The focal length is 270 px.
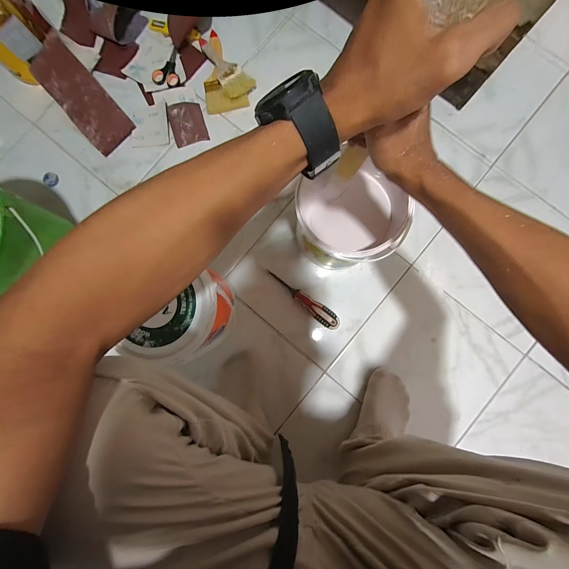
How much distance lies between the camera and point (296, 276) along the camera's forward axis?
0.59m

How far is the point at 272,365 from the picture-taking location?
57.5 cm

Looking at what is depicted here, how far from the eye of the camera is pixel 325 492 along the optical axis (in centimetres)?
38.5

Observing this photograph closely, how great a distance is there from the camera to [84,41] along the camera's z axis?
0.66m

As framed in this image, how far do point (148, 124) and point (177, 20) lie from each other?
0.826ft

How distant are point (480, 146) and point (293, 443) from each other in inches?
31.06

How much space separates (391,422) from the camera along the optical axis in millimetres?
529

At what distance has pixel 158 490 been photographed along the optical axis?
194 millimetres

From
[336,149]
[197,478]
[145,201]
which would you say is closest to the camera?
[145,201]

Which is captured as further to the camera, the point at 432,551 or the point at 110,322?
the point at 432,551

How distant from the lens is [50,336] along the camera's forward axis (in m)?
0.15

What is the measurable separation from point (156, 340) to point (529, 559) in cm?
42.9

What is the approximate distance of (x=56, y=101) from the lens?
0.60 meters

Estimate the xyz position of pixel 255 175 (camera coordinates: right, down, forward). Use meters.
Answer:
(-0.019, -0.071, 0.173)

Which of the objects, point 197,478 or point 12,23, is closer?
point 197,478

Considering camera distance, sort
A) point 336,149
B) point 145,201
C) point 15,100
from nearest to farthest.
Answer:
point 145,201 → point 336,149 → point 15,100

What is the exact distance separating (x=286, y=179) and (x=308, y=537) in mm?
394

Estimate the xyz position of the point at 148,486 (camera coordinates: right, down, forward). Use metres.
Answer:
(-0.095, 0.142, 0.187)

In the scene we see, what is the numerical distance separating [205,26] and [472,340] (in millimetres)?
987

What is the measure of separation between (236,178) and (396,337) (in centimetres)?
52.8

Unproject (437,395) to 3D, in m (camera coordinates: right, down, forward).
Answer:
(0.324, 0.234, 0.564)

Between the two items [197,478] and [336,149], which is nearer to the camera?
[336,149]

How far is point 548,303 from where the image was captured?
0.21 metres
